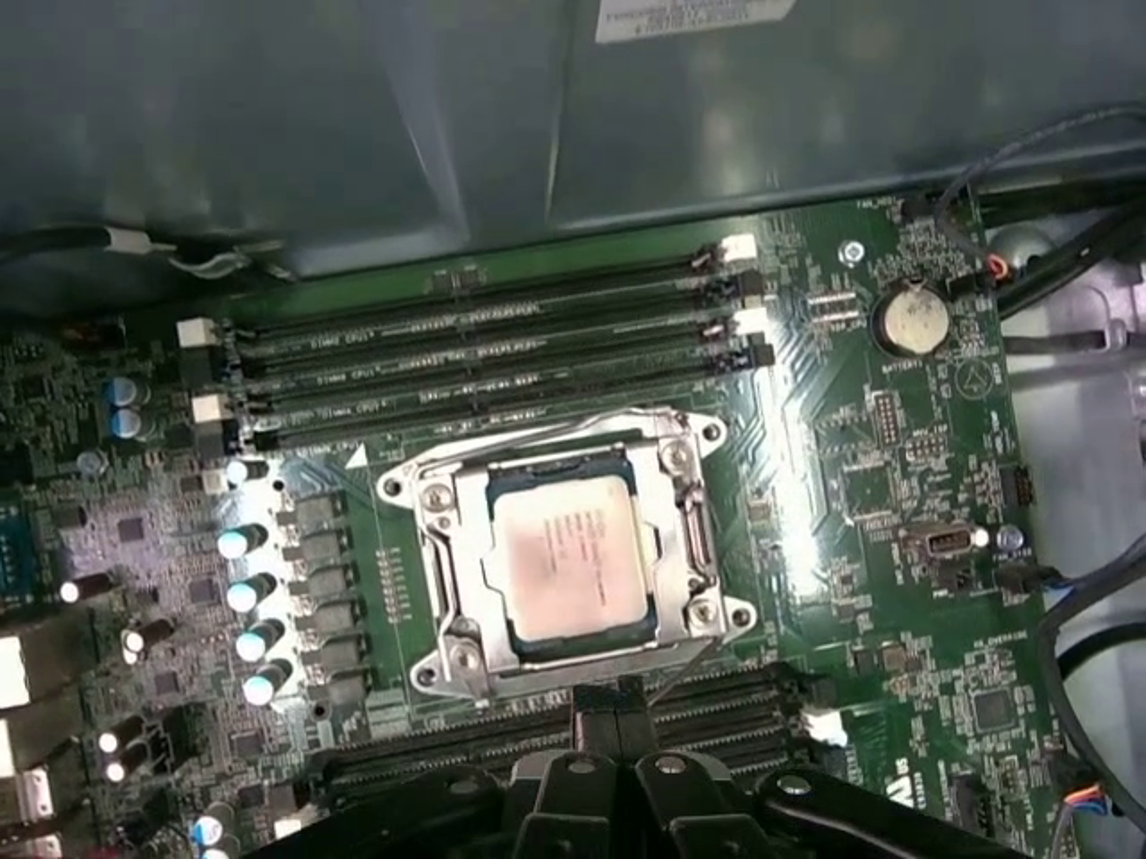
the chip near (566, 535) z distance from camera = 20.0 cm
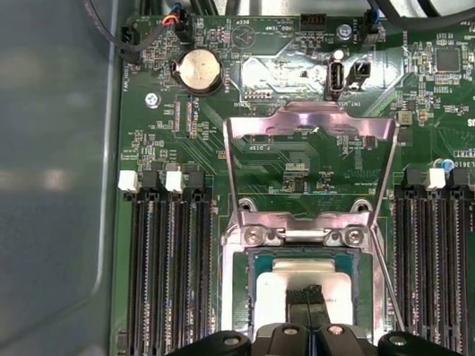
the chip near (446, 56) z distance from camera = 17.7 cm
